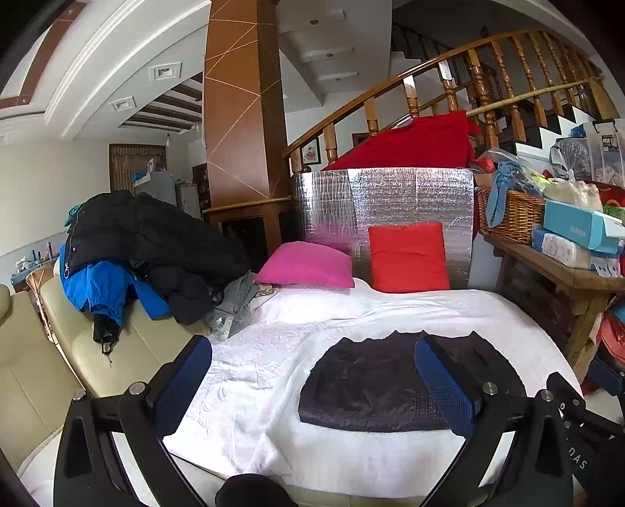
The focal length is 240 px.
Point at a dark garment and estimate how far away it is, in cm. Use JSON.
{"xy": [363, 386], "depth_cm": 45.1}
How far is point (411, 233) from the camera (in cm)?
117.6
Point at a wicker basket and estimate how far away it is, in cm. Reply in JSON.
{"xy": [515, 222], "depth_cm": 68.9}
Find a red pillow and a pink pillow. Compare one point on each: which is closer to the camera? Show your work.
Red pillow: pixel (406, 254), depth: about 113.8 cm
Pink pillow: pixel (300, 263), depth: about 96.5 cm
Compare the depths: 96.5 < 113.8
Answer: pink pillow
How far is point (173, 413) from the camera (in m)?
0.067
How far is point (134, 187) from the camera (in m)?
3.341
